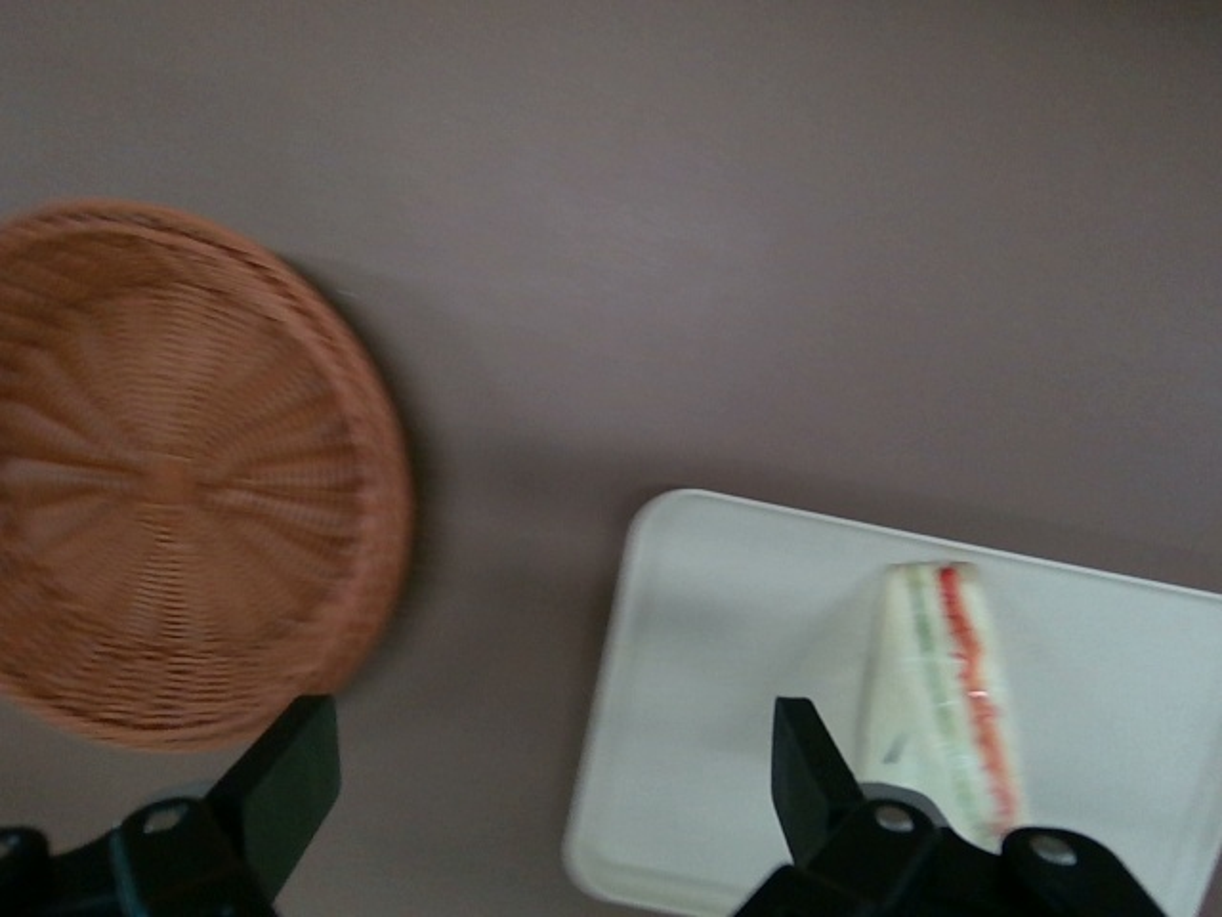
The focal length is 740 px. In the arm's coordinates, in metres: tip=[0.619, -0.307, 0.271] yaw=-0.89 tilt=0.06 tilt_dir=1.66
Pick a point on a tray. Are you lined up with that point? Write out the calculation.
Tray: at (726, 631)
Going straight down, the gripper lands at: (616, 499)
Gap right in the picture: about 0.063 m
Gap up in the picture: about -0.078 m
Picture right, in the arm's axes = (cos(yaw), sin(yaw)) = (cos(-0.89), sin(-0.89)) = (0.629, -0.777)
Picture up, in the arm's axes = (-sin(yaw), cos(yaw)) = (0.777, 0.629)
Move = gap right * picture right + gap up * picture up = 0.063 * (0.629, -0.777) + (-0.078) * (0.777, 0.629) = (-0.021, -0.098) m
Target = tip + move = (0.619, -0.307) + (-0.021, -0.098) = (0.598, -0.405) m
Length of the move = sqrt((-0.021)^2 + (-0.098)^2) = 0.100 m
Lined up (within 0.02 m)? 0.100 >= 0.02, so no
